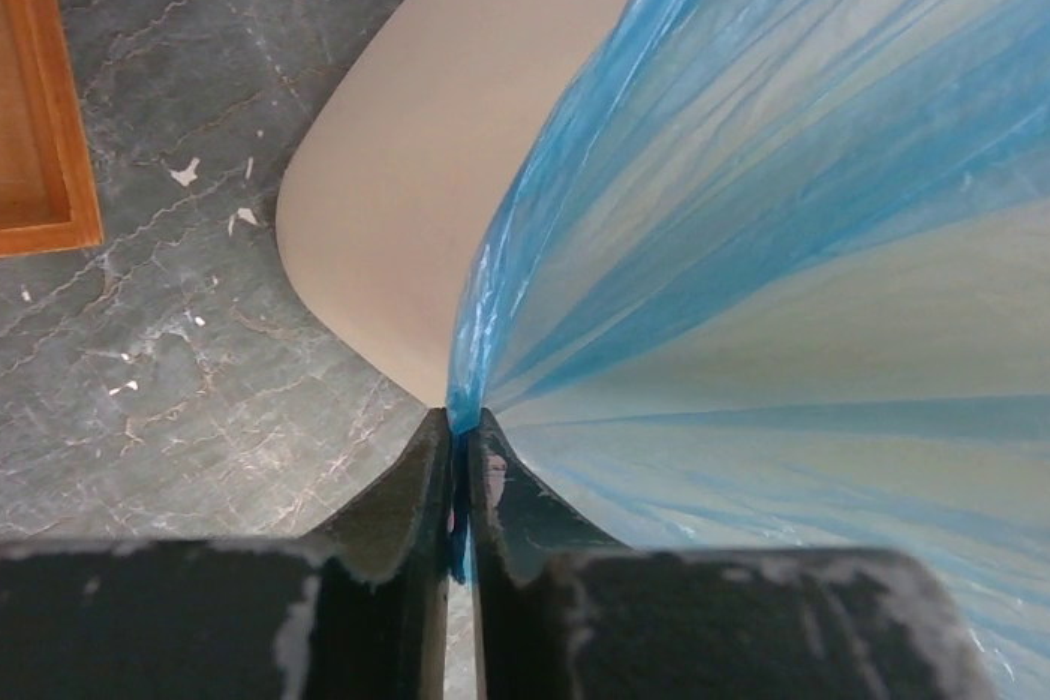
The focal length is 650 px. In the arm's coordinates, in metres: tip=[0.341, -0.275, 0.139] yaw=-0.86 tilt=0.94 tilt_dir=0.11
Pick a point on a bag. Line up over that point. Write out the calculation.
Bag: pixel (772, 336)
Going straight down, the gripper lands at: (260, 352)
Error right in the picture ~ 0.068 m
Error up in the picture ~ 0.018 m
Picture right, in the arm's axes = (cos(yaw), sin(yaw)) = (cos(-0.86), sin(-0.86)) = (0.652, -0.758)
Picture up, in the arm's axes = (-sin(yaw), cos(yaw)) = (0.758, 0.652)
Move = error right * picture right + error up * picture up = 0.068 * (0.652, -0.758) + 0.018 * (0.758, 0.652) = (0.058, -0.040) m
Goal = tip + move = (0.341, -0.275) + (0.058, -0.040) = (0.399, -0.315) m
Distance to move = sqrt(0.058**2 + (-0.040)**2) = 0.070 m
Lined up to begin with (within 0.02 m)? 0.070 >= 0.02, so no
